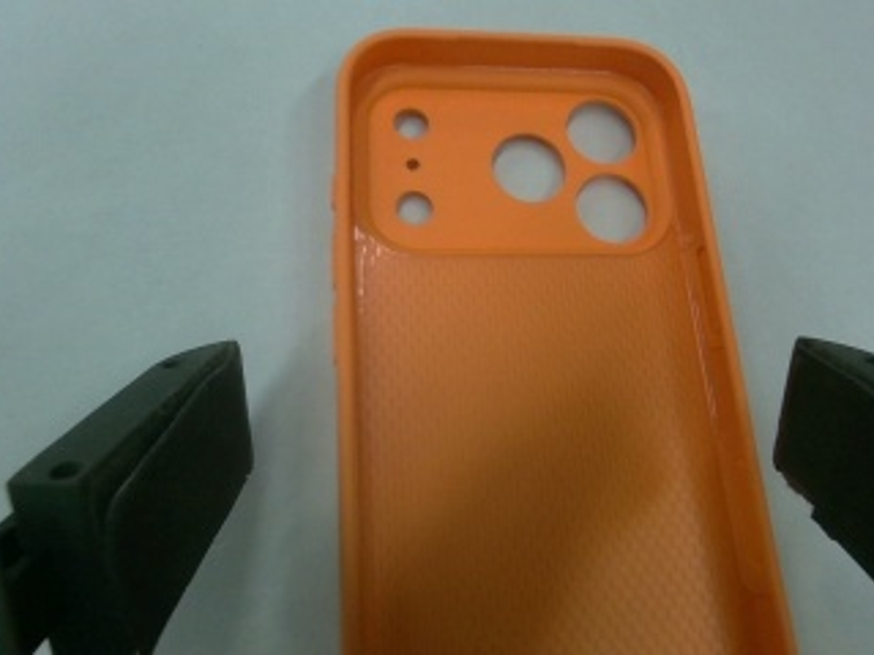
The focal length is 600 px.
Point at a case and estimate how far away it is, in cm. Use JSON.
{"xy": [517, 369], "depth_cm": 11.7}
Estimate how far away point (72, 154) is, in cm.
12.1
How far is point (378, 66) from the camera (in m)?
0.127
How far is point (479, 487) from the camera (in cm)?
10.9
